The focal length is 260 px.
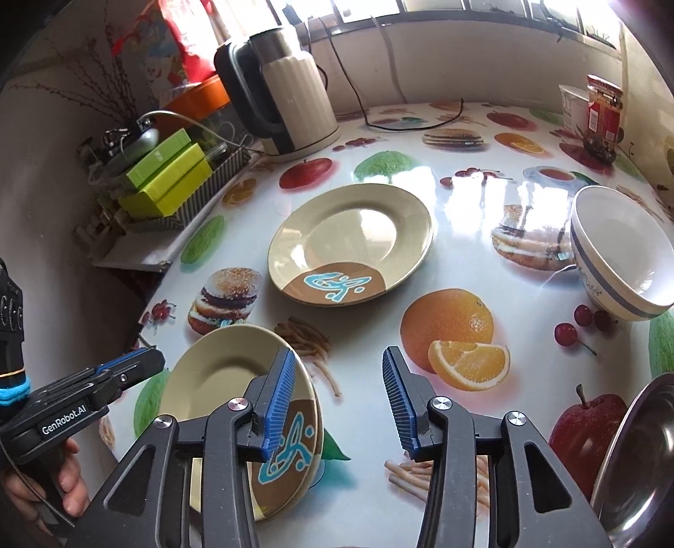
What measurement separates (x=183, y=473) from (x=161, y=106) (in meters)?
0.69

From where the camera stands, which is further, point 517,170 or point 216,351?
point 517,170

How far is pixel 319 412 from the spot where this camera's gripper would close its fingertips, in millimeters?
38

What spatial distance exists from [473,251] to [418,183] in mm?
114

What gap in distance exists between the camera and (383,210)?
0.24 m

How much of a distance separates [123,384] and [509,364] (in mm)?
248

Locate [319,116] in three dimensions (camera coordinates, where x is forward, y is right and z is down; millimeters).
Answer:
(360, -28, -278)

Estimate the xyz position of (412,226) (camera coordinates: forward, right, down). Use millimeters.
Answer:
(205, 63, -49)

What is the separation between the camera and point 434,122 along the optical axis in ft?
1.18

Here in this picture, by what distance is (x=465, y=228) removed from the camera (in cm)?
20.6

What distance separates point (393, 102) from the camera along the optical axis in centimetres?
47.6

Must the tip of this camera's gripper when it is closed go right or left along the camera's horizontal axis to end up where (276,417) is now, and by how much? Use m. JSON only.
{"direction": "left", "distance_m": 0.021}

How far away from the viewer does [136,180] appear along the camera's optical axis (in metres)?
0.35

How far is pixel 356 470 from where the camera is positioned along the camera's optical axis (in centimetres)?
12.6

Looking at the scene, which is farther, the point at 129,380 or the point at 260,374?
the point at 260,374

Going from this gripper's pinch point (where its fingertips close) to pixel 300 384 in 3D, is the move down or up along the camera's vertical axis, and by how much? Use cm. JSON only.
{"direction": "down", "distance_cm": 2.2}

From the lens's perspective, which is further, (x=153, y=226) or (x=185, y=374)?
(x=153, y=226)

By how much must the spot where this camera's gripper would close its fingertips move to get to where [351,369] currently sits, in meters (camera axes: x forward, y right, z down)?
(0.038, 0.009, 0.019)

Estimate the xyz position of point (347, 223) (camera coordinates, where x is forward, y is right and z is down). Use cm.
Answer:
(24.2, 1.0, -6.0)

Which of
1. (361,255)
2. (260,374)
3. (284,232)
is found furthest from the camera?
(284,232)

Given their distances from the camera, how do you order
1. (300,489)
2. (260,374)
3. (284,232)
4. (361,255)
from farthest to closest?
(284,232) > (361,255) > (260,374) > (300,489)

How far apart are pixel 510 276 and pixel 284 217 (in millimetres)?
245

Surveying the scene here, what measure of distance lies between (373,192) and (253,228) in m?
0.15

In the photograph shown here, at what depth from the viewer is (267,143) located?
39.3cm

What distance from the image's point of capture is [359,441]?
137 mm

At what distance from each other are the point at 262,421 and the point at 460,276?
168 mm

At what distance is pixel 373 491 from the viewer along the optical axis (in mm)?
115
